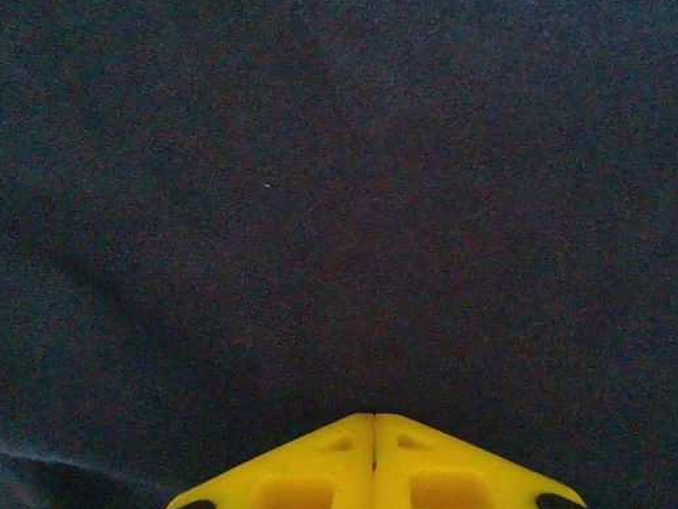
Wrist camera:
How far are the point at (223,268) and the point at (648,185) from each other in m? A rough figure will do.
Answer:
~0.07 m
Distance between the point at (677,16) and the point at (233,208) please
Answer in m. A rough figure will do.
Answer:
~0.08 m
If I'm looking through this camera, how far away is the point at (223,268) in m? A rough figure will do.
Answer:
~0.09 m
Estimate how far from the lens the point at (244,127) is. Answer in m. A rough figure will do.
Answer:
~0.09 m
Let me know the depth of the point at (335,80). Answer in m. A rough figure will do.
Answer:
~0.09 m
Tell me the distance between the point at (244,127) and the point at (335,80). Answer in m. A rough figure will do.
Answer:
~0.02 m
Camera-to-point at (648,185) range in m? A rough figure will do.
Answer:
~0.08 m
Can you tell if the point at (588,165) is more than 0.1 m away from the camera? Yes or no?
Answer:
no
